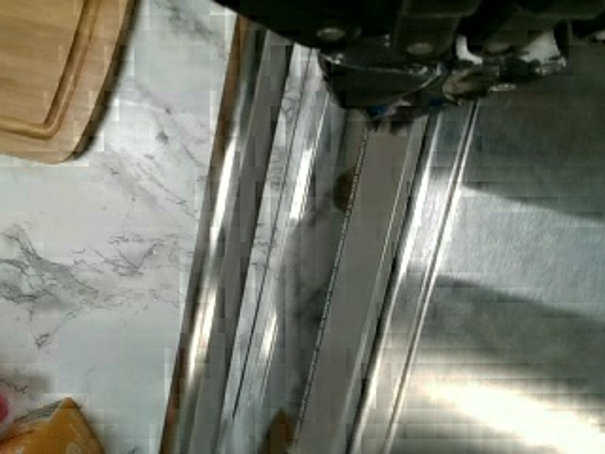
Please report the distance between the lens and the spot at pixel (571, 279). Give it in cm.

19.4 centimetres.

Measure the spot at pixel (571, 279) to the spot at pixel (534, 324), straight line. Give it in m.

0.019 metres.

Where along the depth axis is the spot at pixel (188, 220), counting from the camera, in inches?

15.7 inches.

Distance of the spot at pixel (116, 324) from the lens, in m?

0.410 metres.

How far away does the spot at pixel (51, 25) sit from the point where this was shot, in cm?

35.2 centimetres.

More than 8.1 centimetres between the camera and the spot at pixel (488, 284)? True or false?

True.

